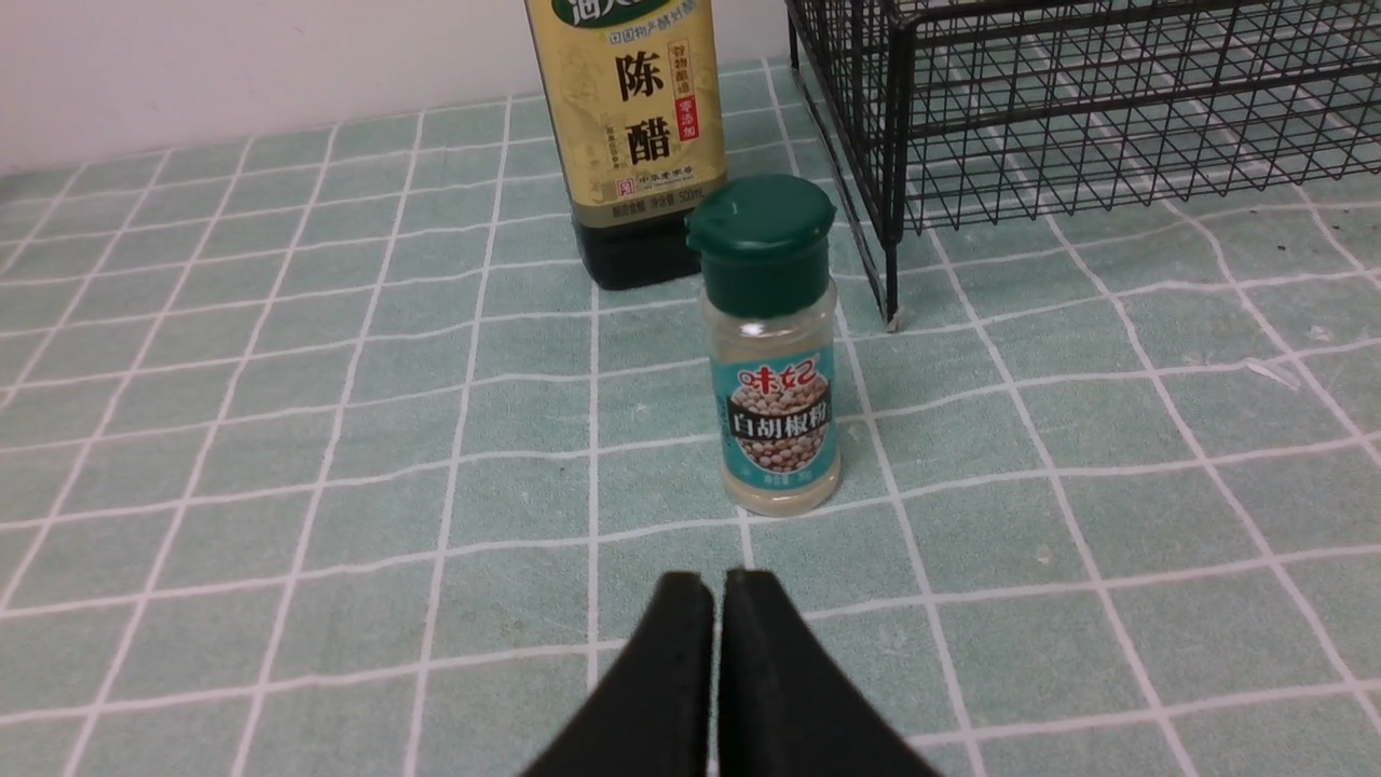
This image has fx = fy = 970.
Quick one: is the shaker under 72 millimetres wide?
yes
